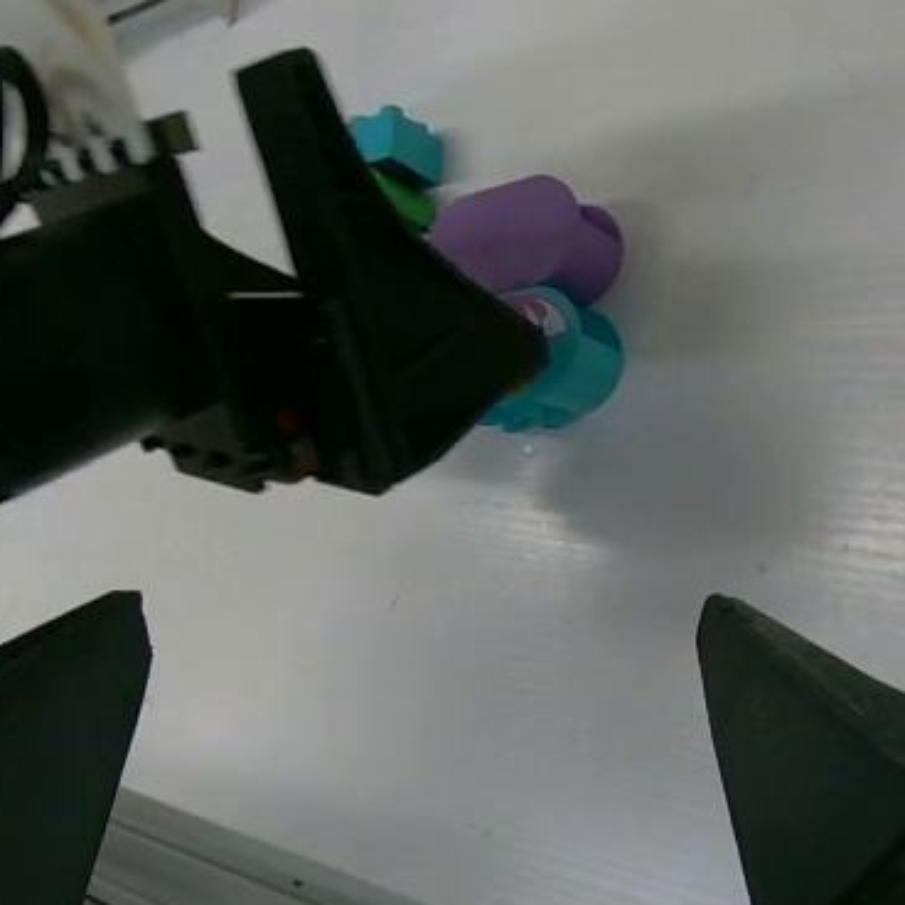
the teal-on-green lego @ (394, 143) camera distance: 36.4 cm.
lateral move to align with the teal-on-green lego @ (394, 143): Left by 2.0 cm.
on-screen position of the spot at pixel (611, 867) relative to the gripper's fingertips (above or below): Below.
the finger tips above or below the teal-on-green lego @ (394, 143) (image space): Below.
